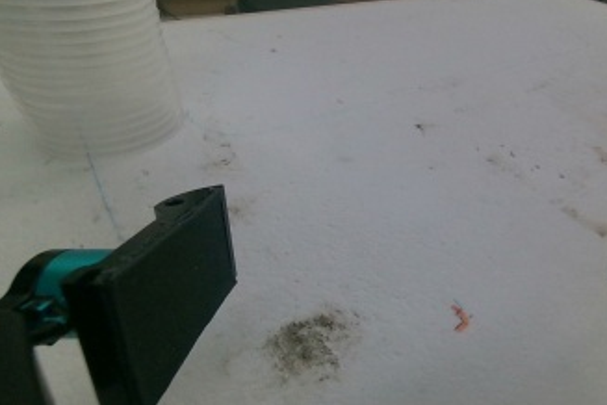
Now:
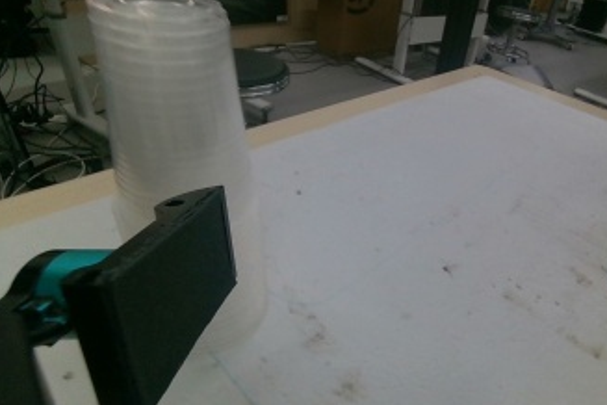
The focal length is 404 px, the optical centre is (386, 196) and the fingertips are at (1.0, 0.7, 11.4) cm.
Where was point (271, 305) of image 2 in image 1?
[185, 130]
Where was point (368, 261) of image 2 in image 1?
[323, 109]
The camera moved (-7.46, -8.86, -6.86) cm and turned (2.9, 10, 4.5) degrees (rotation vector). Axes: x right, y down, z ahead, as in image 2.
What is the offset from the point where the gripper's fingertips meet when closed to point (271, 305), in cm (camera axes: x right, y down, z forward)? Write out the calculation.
Same point in image 1: (185, 130)
Lens distortion: small
With the camera's turn undone = (185, 130) rotated by (-2.9, -10, -4.5) degrees = (85, 165)
Shift in x = 85 - 271 = -186 px
Pixels from centre = 85 - 386 = -301 px
Depth = (focal length × move right - pixels from centre × move ahead) / shift = (404 × (-7.46) - (-301) × (-6.86)) / (-186) = (-3013.84 - 2064.86) / (-186) = -5078.7 / (-186) = 27.3 cm
Right of the camera = (x - centre x) × depth / focal length = (271 - 386) × 27.3 / 404 = -7.8 cm
Down from the camera = (y - centre y) × depth / focal length = (305 - 196) × 27.3 / 404 = 7.4 cm
Offset = (right, down, depth) - fingertips = (-7.8, 7.4, 27.3) - (1.0, 0.7, 11.4) = (-8.8, 6.7, 15.9) cm
Would the fingertips close on that exact spot? no
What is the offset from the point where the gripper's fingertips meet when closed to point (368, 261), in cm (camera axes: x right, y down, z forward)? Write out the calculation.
Same point in image 1: (323, 109)
Lens distortion: small
With the camera's turn undone = (323, 109) rotated by (-2.9, -10, -4.5) degrees = (243, 135)
Shift in y = 135 - 261 = -126 px
Pixels from centre = 135 - 196 = -61 px
Depth = (focal length × move down - pixels from centre × move ahead) / shift = (404 × (-8.86) - (-61) × (-6.86)) / (-126) = (-3579.44 - 418.46) / (-126) = -3997.9 / (-126) = 31.7 cm
Right of the camera = (x - centre x) × depth / focal length = (368 - 386) × 31.7 / 404 = -1.4 cm
Down from the camera = (y - centre y) × depth / focal length = (261 - 196) × 31.7 / 404 = 5.1 cm
Offset = (right, down, depth) - fingertips = (-1.4, 5.1, 31.7) - (1.0, 0.7, 11.4) = (-2.4, 4.4, 20.3) cm
Would the fingertips close on that exact spot? no
